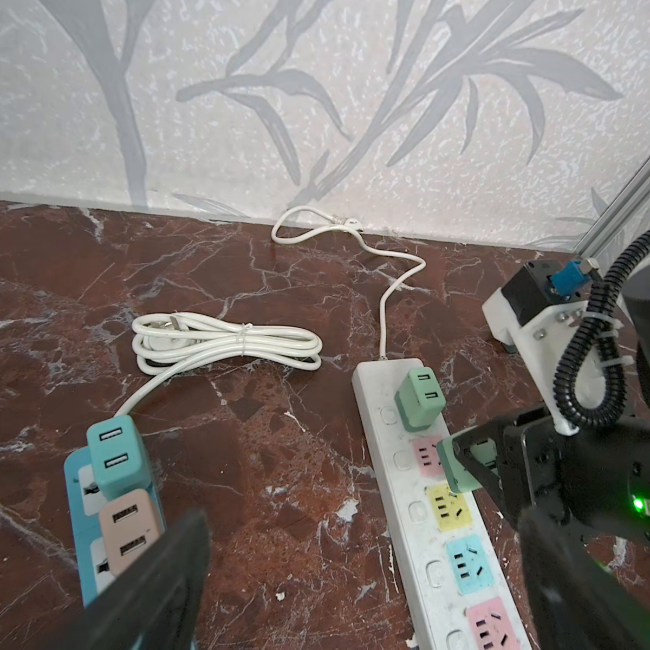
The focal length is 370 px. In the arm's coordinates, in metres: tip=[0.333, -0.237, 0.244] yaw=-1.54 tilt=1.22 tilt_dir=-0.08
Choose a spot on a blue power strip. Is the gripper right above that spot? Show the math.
Blue power strip: pixel (77, 507)
Where the gripper would land: (264, 629)
Error right in the picture ≈ -0.138 m
Error up in the picture ≈ 0.057 m
Picture right, in the arm's axes = (cos(yaw), sin(yaw)) = (cos(-1.54), sin(-1.54)) = (0.031, -1.000)
Picture up, in the arm's axes = (-sin(yaw), cos(yaw)) = (1.000, 0.031)
Move = error right × picture right + error up × picture up = -0.138 × (0.031, -1.000) + 0.057 × (1.000, 0.031) = (0.053, 0.140) m
New position = tip + move = (0.333, -0.237) + (0.053, 0.140) = (0.386, -0.097) m
Length of the move = √(0.053² + 0.140²) = 0.150 m
Lined up (within 0.02 m)? 0.150 ≥ 0.02, so no
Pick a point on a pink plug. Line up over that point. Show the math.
Pink plug: pixel (129, 523)
Where the gripper would land: (264, 629)
Error right in the picture ≈ -0.093 m
Error up in the picture ≈ 0.039 m
Picture right, in the arm's axes = (cos(yaw), sin(yaw)) = (cos(-1.54), sin(-1.54)) = (0.031, -1.000)
Picture up, in the arm's axes = (-sin(yaw), cos(yaw)) = (1.000, 0.031)
Move = error right × picture right + error up × picture up = -0.093 × (0.031, -1.000) + 0.039 × (1.000, 0.031) = (0.036, 0.094) m
New position = tip + move = (0.333, -0.237) + (0.036, 0.094) = (0.369, -0.143) m
Length of the move = √(0.036² + 0.094²) = 0.101 m
Already lined up (within 0.02 m)? 0.101 ≥ 0.02, so no
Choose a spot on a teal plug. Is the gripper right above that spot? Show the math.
Teal plug: pixel (116, 455)
Where the gripper would land: (264, 629)
Error right in the picture ≈ -0.113 m
Error up in the picture ≈ 0.075 m
Picture right, in the arm's axes = (cos(yaw), sin(yaw)) = (cos(-1.54), sin(-1.54)) = (0.031, -1.000)
Picture up, in the arm's axes = (-sin(yaw), cos(yaw)) = (1.000, 0.031)
Move = error right × picture right + error up × picture up = -0.113 × (0.031, -1.000) + 0.075 × (1.000, 0.031) = (0.071, 0.115) m
New position = tip + move = (0.333, -0.237) + (0.071, 0.115) = (0.404, -0.122) m
Length of the move = √(0.071² + 0.115²) = 0.135 m
Lined up (within 0.02 m)? 0.135 ≥ 0.02, so no
